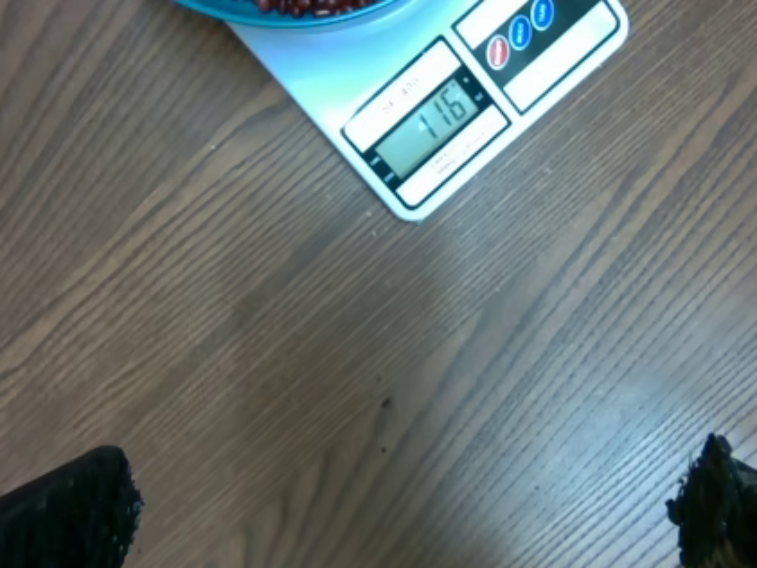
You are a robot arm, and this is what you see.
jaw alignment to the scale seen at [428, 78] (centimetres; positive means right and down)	[+0.4, -3.3]
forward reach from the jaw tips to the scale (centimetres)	22.6
